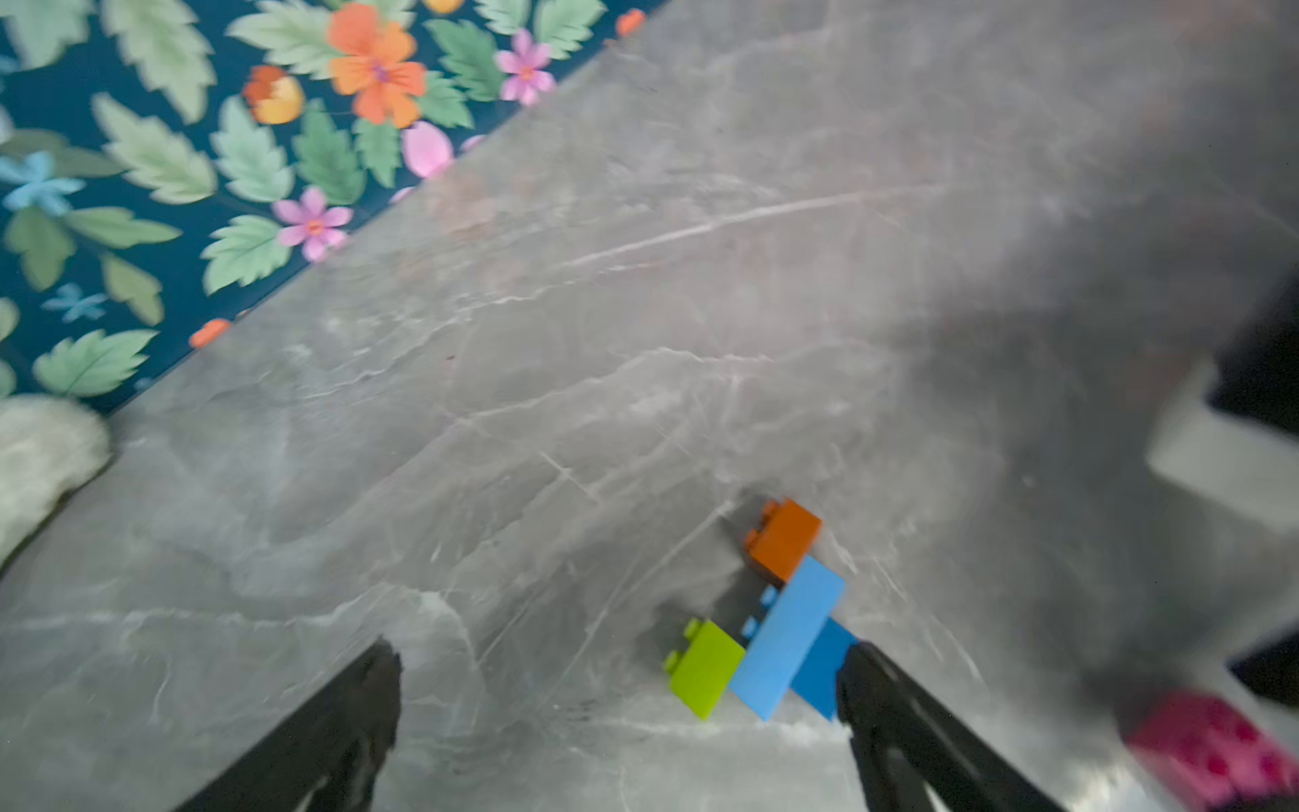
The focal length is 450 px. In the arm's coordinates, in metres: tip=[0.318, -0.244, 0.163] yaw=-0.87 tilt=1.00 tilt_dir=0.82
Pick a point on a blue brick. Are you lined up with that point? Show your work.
Blue brick: at (809, 596)
Spot straight below the gripper: (679, 676)
Offset right in the picture ≈ 0.058 m
Offset up in the picture ≈ 0.027 m
Picture right, in the arm's axes = (cos(yaw), sin(yaw)) = (cos(-0.87), sin(-0.87)) = (0.645, -0.764)
Picture up, in the arm's axes = (-sin(yaw), cos(yaw)) = (0.764, 0.645)
Move = offset right * picture right + offset up * picture up = 0.058 * (0.645, -0.764) + 0.027 * (0.764, 0.645) = (0.058, -0.027) m
Goal = tip + move = (0.318, -0.244) + (0.058, -0.027) = (0.376, -0.271) m
Length of the move = sqrt(0.058^2 + (-0.027)^2) = 0.064 m
Lined up (within 0.02 m)? 0.064 >= 0.02, so no
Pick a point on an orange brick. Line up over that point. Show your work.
Orange brick: at (778, 545)
Spot straight below the gripper: (679, 676)
Offset right in the picture ≈ 0.048 m
Offset up in the picture ≈ 0.047 m
Picture right, in the arm's axes = (cos(yaw), sin(yaw)) = (cos(-0.87), sin(-0.87)) = (0.645, -0.764)
Picture up, in the arm's axes = (-sin(yaw), cos(yaw)) = (0.764, 0.645)
Move = offset right * picture right + offset up * picture up = 0.048 * (0.645, -0.764) + 0.047 * (0.764, 0.645) = (0.067, -0.006) m
Goal = tip + move = (0.318, -0.244) + (0.067, -0.006) = (0.385, -0.250) m
Length of the move = sqrt(0.067^2 + (-0.006)^2) = 0.067 m
Lined up before moving (within 0.02 m)? 0.067 >= 0.02, so no
